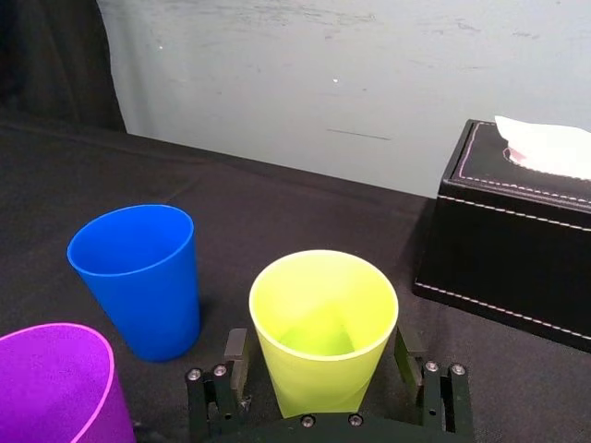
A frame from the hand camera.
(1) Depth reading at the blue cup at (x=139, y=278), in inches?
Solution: About 6.8 in
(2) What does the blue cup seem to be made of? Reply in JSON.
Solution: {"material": "plastic"}
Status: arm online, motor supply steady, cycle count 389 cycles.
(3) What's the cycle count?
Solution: 389 cycles
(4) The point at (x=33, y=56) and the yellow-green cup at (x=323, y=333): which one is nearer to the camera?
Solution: The yellow-green cup at (x=323, y=333)
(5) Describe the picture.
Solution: Blue, purple and yellow-green cups and a dark tissue box sit on a black cloth in front of a light grey wall, with a gripper around the yellow-green cup.
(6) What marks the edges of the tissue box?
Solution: Light-coloured stitching
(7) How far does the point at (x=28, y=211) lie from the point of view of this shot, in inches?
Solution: About 14.3 in
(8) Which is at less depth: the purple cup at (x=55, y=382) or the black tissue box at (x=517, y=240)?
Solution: The purple cup
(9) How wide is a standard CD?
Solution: A standard CD is 12 centimetres across.
